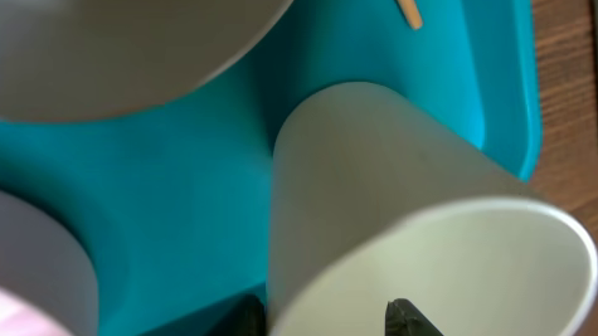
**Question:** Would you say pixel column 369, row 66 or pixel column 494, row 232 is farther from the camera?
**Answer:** pixel column 369, row 66

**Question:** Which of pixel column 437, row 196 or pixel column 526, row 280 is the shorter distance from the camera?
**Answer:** pixel column 437, row 196

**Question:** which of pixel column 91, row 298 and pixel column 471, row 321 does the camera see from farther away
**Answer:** pixel column 91, row 298

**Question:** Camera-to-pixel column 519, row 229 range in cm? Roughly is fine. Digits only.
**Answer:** 10

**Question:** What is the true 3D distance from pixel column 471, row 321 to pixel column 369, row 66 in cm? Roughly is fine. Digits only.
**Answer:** 9

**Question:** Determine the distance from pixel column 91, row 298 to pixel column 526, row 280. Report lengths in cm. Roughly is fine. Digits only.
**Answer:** 14

